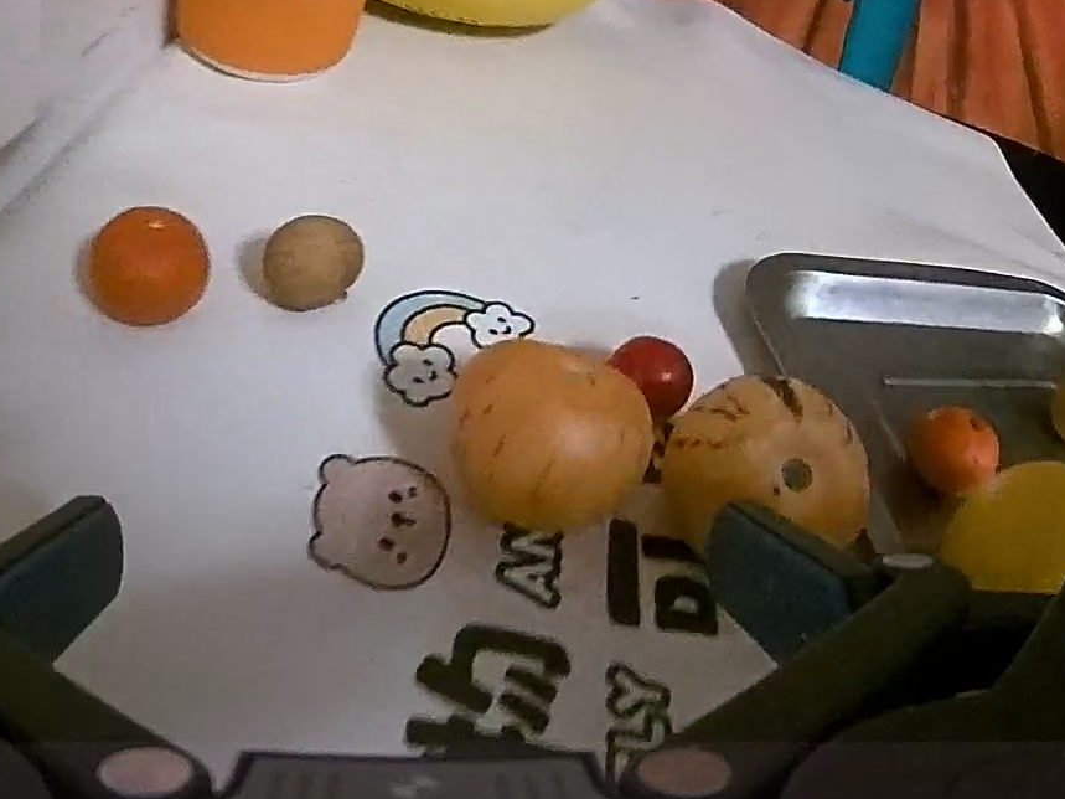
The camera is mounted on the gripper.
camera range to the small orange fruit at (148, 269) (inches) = 9.0
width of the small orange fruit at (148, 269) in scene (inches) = 1.3
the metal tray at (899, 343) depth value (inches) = 12.3
